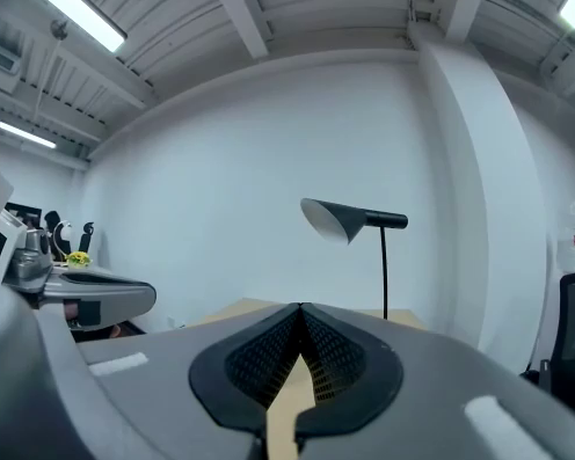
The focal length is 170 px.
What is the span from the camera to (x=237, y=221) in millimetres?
1183

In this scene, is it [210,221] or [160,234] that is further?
[160,234]

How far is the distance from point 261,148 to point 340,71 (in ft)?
3.014

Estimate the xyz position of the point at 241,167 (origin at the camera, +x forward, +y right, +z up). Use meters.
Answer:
(1.212, -0.338, 0.452)

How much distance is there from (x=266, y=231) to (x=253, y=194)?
27.3cm

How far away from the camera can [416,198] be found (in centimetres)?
85.4

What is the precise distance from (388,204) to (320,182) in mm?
428

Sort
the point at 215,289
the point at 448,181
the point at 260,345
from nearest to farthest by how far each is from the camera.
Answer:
the point at 260,345 < the point at 448,181 < the point at 215,289

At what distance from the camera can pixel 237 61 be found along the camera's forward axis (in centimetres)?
129.3

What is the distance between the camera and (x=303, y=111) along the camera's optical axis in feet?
3.637

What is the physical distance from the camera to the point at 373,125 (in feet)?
3.125

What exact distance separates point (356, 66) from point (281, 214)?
1.350 meters

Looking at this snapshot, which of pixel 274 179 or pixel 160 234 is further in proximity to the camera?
pixel 160 234

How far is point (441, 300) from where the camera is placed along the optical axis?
0.765 metres

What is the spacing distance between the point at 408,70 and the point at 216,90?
1774mm

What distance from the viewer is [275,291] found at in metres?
1.060

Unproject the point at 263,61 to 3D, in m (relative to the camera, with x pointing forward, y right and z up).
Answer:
(1.155, -0.236, 1.470)

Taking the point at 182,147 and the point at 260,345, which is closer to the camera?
the point at 260,345

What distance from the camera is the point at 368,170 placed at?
3.118 feet

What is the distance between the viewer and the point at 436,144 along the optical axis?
2.697 ft

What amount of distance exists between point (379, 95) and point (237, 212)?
1327 millimetres

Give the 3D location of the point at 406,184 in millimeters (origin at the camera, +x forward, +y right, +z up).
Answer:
(877, 697, 261)

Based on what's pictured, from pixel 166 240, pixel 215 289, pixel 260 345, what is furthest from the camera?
pixel 166 240
